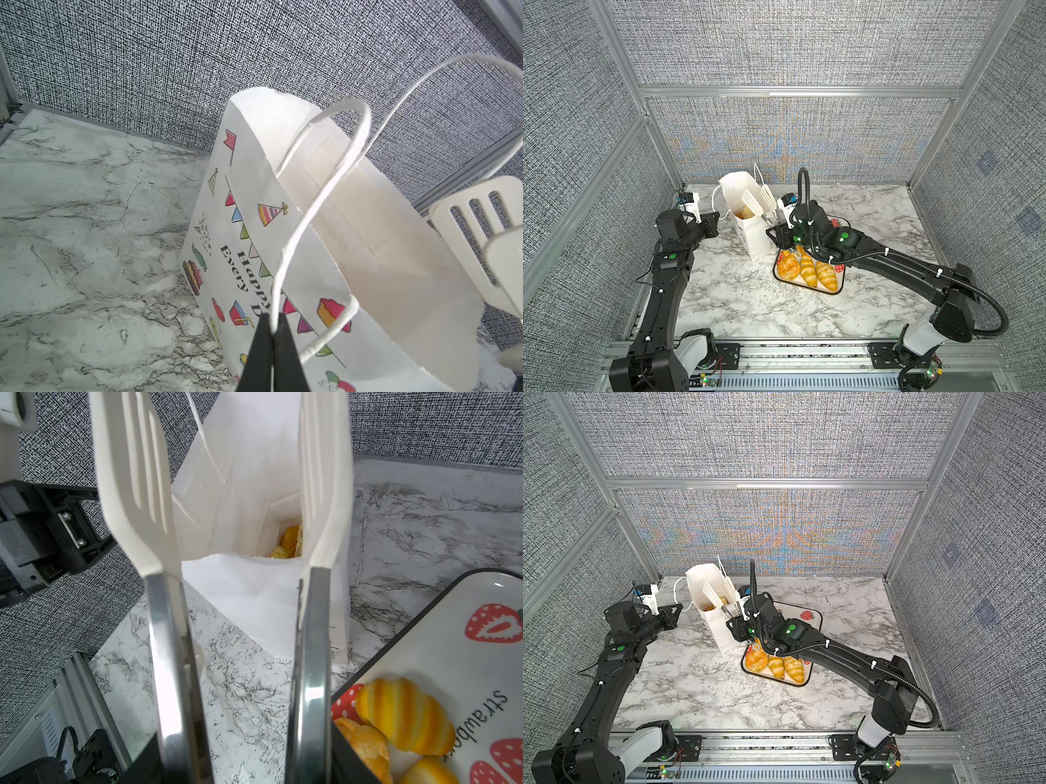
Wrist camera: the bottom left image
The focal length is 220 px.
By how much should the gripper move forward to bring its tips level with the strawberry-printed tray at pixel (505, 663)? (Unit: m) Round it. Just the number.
0.12

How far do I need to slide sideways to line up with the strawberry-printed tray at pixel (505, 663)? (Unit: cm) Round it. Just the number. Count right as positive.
+29

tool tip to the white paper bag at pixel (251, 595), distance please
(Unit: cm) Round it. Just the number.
8

